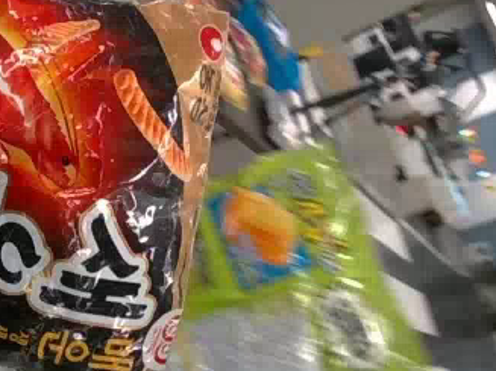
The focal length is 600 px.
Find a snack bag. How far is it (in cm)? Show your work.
Location: (288, 268)
Edge pixels: (184, 328), (373, 254)
Size in the image = √((373 − 184)² + (328 − 254)²) = 203 px
Actual size ≈ 13.0 cm
Distance = focal length × actual size / size in the image = 600 × 13.0 / 203 = 38.4 cm
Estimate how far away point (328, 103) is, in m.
2.432
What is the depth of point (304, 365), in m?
0.346
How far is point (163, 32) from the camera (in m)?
0.200
